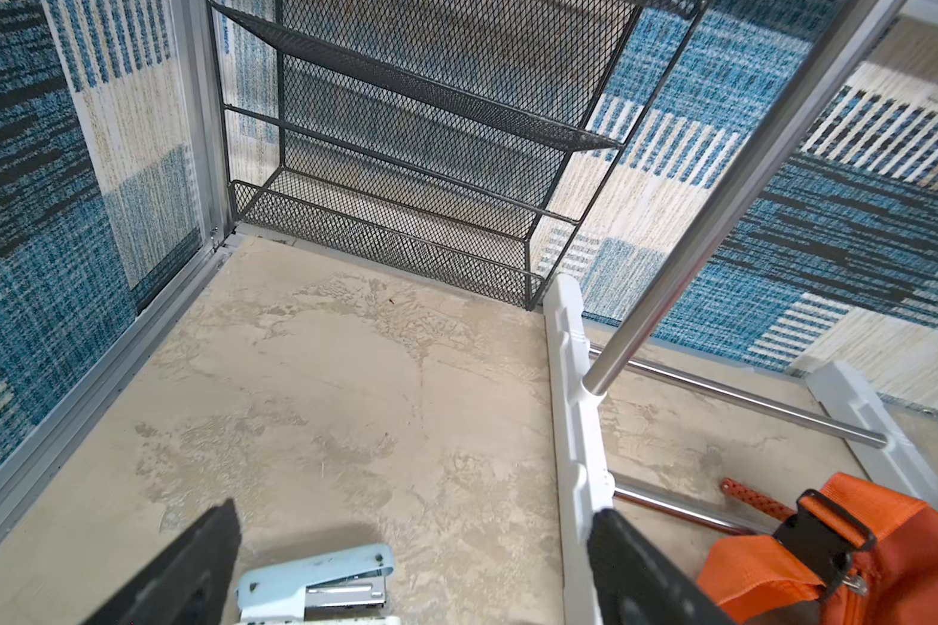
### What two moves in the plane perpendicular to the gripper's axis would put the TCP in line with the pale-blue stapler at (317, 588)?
6.3 cm to the left and 18.2 cm down

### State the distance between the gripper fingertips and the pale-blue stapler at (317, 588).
21.3 cm

